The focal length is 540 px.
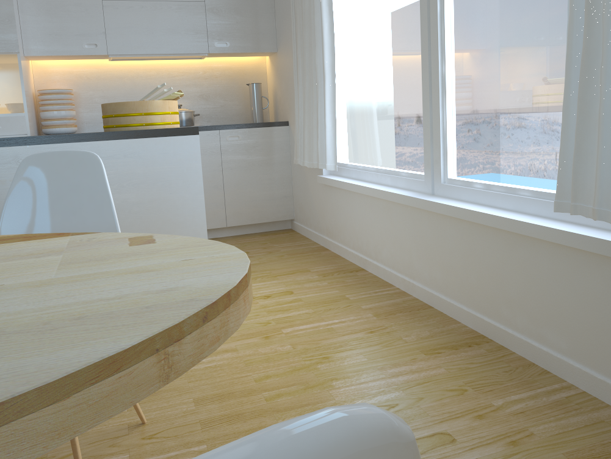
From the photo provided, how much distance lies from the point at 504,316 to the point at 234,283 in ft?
5.62

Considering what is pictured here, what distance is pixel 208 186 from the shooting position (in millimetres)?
4437

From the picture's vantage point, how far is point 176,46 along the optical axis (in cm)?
435

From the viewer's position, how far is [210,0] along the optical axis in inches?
172

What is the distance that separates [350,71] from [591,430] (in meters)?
2.54

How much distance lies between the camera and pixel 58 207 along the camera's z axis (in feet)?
5.59

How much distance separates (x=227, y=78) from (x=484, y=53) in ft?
10.2

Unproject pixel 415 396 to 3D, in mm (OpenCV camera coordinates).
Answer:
(377, 566, 1883)

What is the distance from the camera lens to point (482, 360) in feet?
6.94

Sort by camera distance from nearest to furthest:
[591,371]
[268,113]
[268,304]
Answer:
[591,371] → [268,304] → [268,113]

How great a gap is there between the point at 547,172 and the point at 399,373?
93cm

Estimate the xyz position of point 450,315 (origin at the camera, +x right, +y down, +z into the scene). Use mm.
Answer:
(681, 402, 2567)

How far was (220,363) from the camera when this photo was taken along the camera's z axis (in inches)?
87.2

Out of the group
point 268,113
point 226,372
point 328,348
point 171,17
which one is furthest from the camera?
point 268,113

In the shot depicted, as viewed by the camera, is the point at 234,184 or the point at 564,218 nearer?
the point at 564,218

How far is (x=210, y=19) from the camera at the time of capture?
173 inches

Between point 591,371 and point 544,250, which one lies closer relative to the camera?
point 591,371

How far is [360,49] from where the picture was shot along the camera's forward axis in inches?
131

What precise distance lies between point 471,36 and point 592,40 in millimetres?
854

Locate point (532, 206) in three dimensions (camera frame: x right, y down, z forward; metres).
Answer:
(0.86, -0.09, 2.05)

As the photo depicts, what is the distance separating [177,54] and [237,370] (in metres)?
3.10

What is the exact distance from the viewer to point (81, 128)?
4578 mm

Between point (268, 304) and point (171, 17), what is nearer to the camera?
point (268, 304)
